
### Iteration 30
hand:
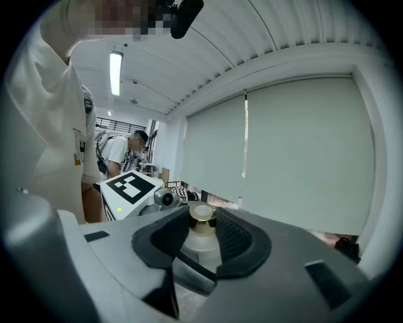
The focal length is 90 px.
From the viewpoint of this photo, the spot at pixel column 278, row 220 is 0.94 meters away.
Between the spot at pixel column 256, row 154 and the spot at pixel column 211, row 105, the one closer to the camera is the spot at pixel column 256, row 154.

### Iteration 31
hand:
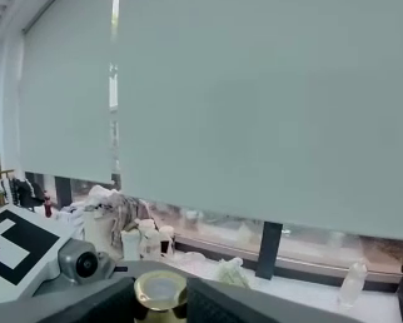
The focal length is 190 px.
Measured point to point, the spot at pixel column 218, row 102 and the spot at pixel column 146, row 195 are 0.61 meters apart.
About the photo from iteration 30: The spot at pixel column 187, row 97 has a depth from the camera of 2.48 meters.
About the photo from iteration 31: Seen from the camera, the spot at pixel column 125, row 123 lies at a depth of 1.05 meters.
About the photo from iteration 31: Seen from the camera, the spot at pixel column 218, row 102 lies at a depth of 0.84 meters.
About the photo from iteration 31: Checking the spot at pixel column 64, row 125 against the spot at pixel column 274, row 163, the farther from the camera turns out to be the spot at pixel column 64, row 125.
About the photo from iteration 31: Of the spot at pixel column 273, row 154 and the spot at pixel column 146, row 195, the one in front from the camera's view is the spot at pixel column 273, row 154.
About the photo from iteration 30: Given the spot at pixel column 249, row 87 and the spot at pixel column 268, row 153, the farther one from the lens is the spot at pixel column 249, row 87.
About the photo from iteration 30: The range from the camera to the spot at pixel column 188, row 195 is 1.77 meters.
